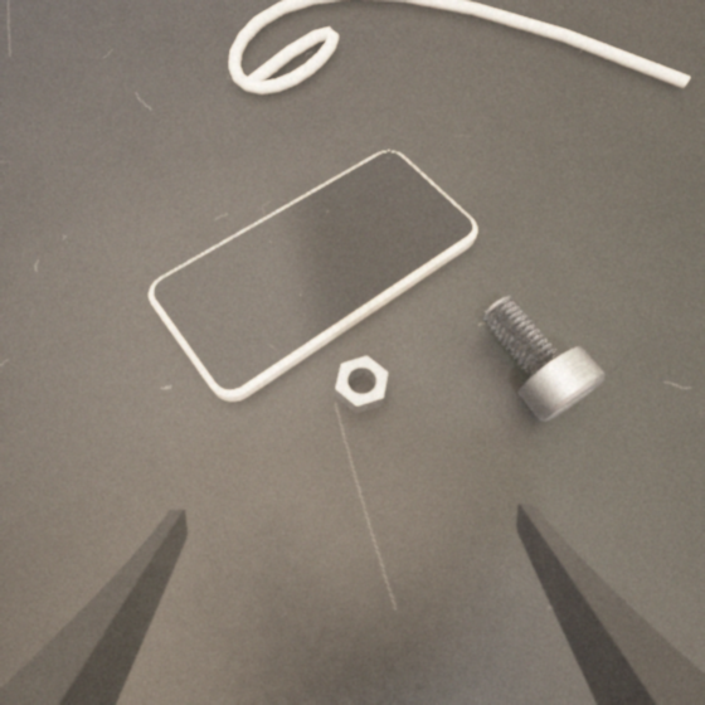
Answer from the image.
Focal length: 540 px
Query: Is the nut at column 365, row 372 or is the point at column 159, row 73 the farther one from the camera?
Result: The point at column 159, row 73
Query: Any idea how far the nut at column 365, row 372 is from the bolt at column 536, row 358?
Result: 2.7 inches
Query: For this image, determine the depth of the bolt at column 536, row 358.
Result: 8.4 inches
Query: Is the phone at column 309, row 272 nearer the camera than the point at column 140, row 78, or is it the reverse?
Result: The phone at column 309, row 272
Query: What depth does the camera see the point at column 351, row 204 at?
Result: 10.3 inches
Query: Would the point at column 526, row 39 be farther from the viewpoint than the point at column 593, row 316? Write 1 for yes and 0 for no.
Result: 1
Query: depth from camera for the point at column 178, row 4
Result: 13.5 inches
Query: How far is the point at column 461, row 146 from where the picture was taken?
Result: 11.4 inches
